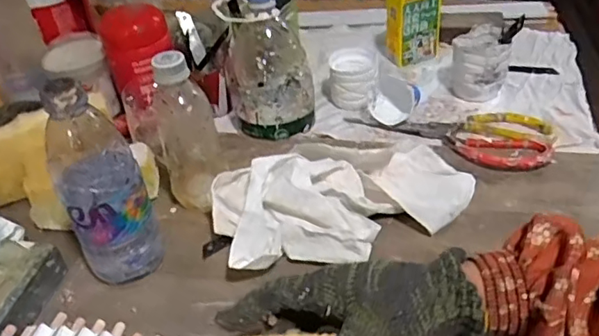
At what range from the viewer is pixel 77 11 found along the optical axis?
30.46 inches

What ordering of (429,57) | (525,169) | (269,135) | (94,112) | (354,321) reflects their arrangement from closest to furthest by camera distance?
(354,321) < (94,112) < (525,169) < (269,135) < (429,57)

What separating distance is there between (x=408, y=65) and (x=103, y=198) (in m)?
0.485

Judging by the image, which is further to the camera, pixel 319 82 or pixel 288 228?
pixel 319 82

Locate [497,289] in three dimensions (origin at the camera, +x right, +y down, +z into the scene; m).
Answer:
(0.119, 0.074, 0.335)

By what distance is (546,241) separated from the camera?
0.338m

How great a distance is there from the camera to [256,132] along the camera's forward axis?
2.152 ft

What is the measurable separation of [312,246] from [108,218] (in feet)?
0.579

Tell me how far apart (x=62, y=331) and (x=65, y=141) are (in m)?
0.144

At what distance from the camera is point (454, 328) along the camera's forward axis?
13.32 inches

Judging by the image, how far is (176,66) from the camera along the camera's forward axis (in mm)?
483

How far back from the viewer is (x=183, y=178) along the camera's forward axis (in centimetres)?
54.7

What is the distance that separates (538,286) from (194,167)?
1.069 feet

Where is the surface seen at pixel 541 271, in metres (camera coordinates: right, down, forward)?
(0.145, 0.062, 0.332)

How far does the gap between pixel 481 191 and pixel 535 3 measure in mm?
459

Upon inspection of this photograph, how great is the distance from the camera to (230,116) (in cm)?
71.7

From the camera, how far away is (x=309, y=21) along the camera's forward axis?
0.882 meters

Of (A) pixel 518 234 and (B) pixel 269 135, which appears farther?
(B) pixel 269 135

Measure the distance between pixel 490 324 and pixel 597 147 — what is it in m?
0.353

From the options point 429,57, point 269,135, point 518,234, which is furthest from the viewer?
point 429,57

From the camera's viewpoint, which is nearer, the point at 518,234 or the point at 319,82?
the point at 518,234

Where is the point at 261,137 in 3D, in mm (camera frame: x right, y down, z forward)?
(-45, -36, 654)

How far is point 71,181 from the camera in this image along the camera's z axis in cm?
42.9
